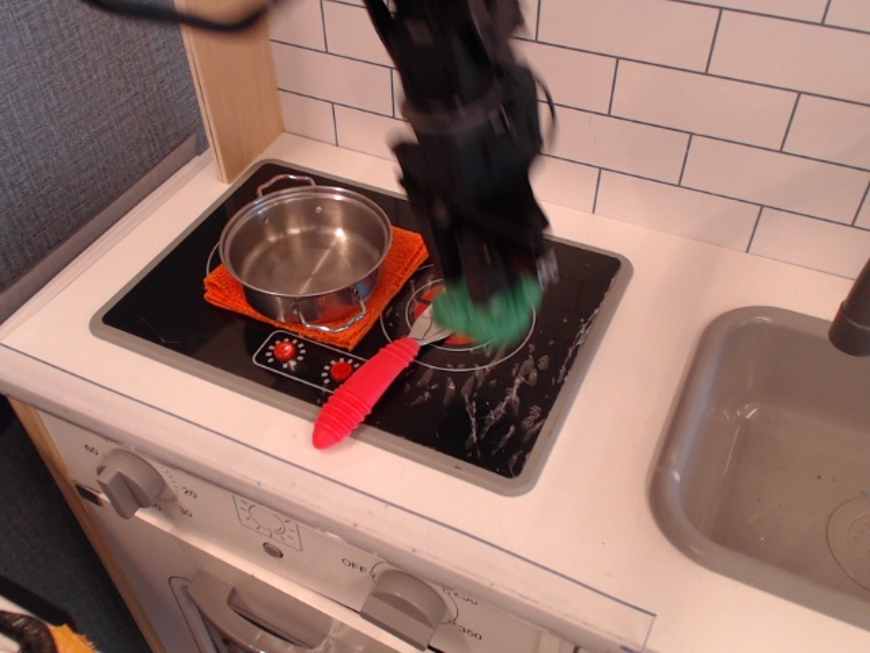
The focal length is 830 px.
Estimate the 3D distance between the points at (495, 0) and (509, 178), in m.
0.08
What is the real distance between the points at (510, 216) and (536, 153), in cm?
3.8
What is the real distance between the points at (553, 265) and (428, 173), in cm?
6.8
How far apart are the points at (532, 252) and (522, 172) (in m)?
0.04
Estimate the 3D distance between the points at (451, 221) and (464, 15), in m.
0.10
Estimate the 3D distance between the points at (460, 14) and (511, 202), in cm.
8.1
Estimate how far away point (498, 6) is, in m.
0.31
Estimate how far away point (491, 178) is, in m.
0.35
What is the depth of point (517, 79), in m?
0.33
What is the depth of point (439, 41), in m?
0.30
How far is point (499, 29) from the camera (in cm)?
31.2
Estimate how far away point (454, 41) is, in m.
0.30
